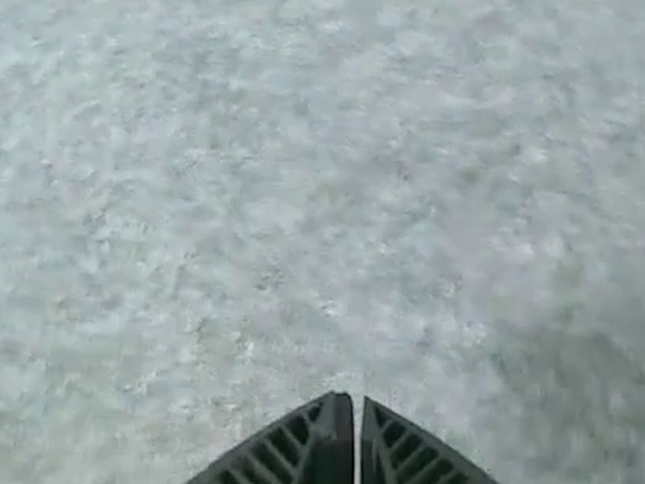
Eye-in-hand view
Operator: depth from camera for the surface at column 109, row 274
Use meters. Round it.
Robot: Roughly 0.27 meters from the viewpoint.
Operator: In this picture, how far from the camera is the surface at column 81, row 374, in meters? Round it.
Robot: I'd say 0.25 meters.
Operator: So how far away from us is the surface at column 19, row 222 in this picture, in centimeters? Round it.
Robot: Maybe 29 centimeters.
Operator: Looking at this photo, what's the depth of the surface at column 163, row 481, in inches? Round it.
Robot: About 9 inches from the camera.
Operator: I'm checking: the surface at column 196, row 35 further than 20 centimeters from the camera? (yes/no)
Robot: yes
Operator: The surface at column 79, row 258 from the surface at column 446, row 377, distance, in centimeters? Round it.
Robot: About 14 centimeters.
